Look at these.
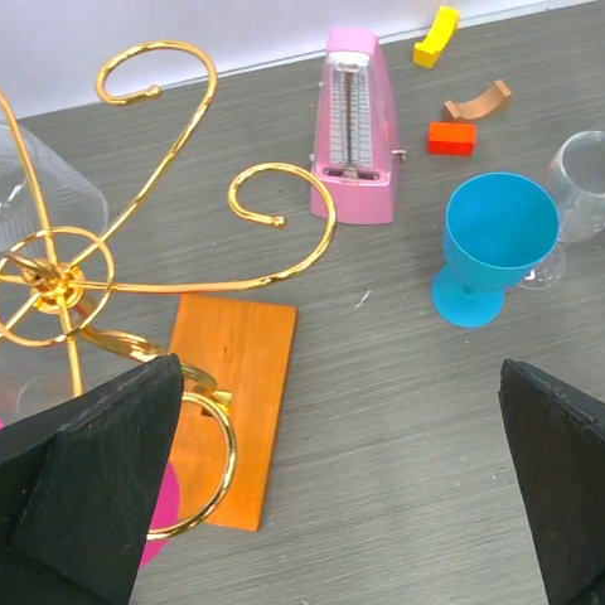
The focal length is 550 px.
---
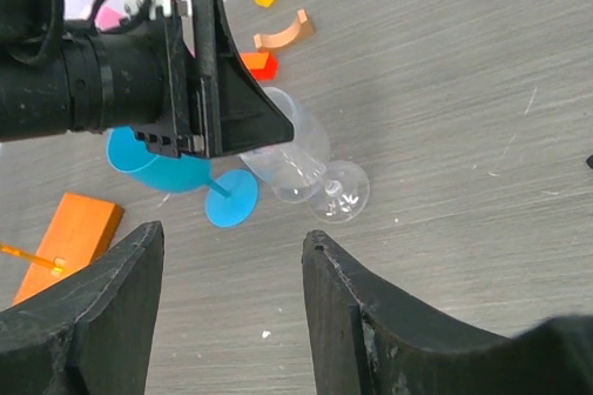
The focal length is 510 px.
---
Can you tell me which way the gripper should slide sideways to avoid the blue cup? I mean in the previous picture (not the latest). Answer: Left
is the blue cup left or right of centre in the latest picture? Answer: Left
